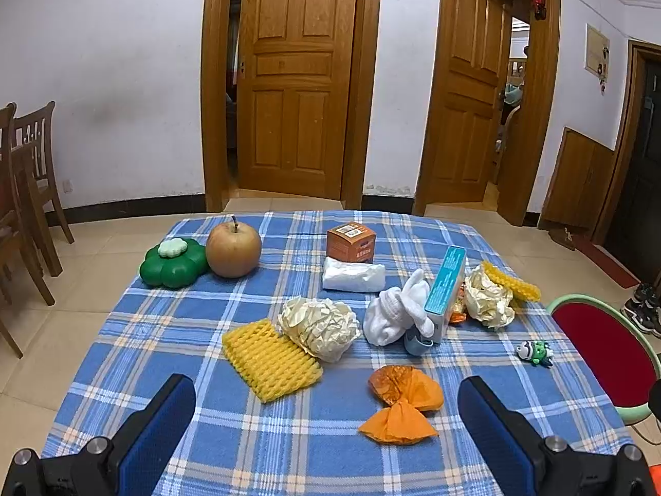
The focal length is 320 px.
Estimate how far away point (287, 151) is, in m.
2.016
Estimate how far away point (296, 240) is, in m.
0.455
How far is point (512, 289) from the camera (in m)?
0.325
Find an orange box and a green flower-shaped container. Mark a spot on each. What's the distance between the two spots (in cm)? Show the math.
Orange box: pixel (351, 242), depth ~ 36.4 cm
Green flower-shaped container: pixel (171, 272), depth ~ 33.7 cm
Gap across the image ~ 21.2 cm
Depth gap = 36.4 - 33.7 = 2.7 cm
Distance = sqrt(gap across the image**2 + depth gap**2) = sqrt(21.2**2 + 2.7**2) = 21.4 cm
